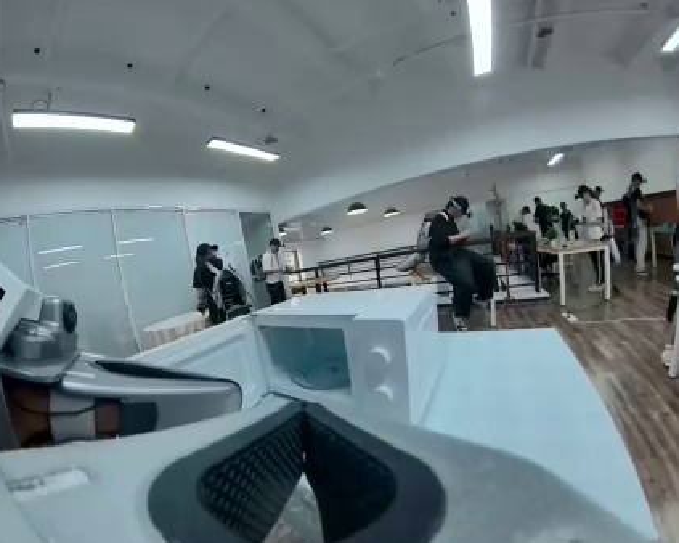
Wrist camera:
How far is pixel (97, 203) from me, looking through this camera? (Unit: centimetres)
223.1 centimetres
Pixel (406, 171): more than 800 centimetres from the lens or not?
nope
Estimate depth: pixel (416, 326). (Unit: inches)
17.2 inches
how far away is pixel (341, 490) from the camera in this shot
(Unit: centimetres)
7.3 centimetres
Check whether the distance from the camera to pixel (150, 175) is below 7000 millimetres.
yep
